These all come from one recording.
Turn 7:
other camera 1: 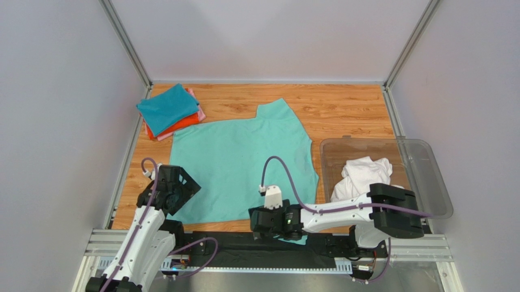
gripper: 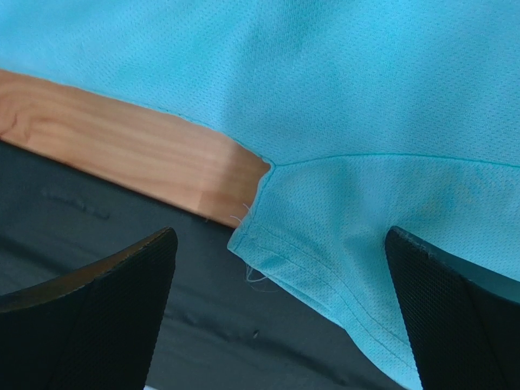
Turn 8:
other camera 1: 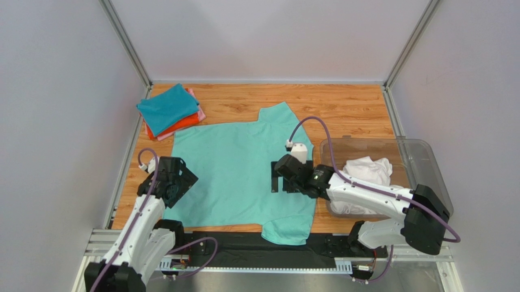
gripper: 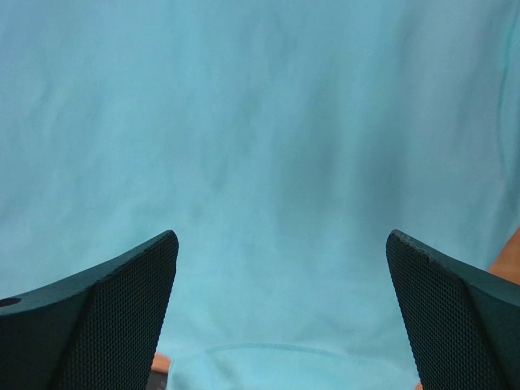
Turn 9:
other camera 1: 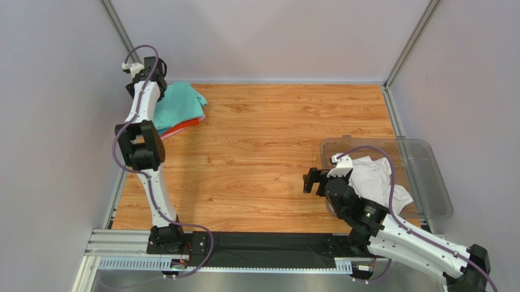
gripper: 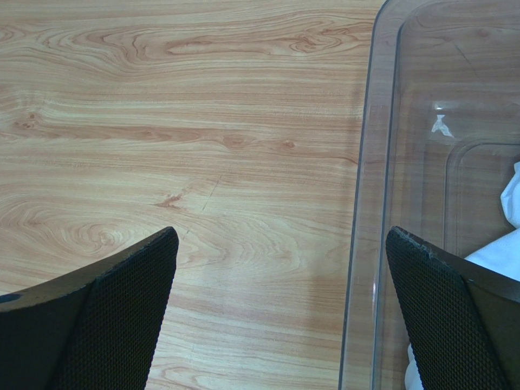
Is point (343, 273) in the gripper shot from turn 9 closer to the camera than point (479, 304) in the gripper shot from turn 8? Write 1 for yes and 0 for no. 0
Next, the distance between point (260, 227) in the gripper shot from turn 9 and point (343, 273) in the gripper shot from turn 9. 7.2 centimeters
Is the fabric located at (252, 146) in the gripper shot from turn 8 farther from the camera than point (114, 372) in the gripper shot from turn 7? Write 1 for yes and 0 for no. 1
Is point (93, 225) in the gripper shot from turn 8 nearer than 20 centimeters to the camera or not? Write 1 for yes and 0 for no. 0
